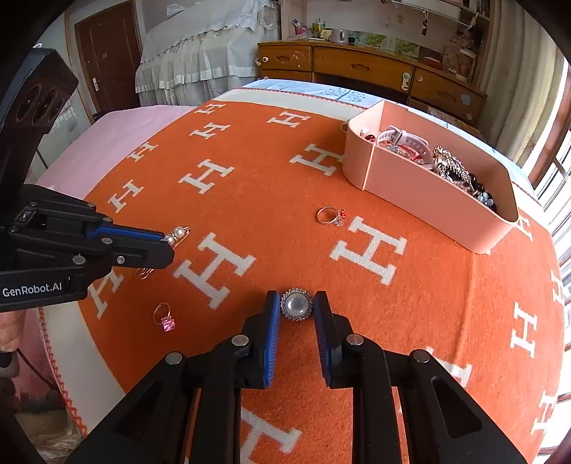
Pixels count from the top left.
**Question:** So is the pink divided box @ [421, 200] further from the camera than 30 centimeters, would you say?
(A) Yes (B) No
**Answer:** (B)

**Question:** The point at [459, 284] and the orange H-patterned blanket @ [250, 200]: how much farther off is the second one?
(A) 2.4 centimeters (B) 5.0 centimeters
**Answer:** (B)

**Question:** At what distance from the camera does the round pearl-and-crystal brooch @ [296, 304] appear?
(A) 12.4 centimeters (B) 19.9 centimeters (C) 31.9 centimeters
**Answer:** (A)

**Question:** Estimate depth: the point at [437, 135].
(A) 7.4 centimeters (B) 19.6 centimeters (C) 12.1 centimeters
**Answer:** (B)

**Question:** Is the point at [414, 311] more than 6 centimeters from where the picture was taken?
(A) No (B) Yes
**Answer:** (B)

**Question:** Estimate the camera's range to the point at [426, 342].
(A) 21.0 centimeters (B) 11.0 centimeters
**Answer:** (B)

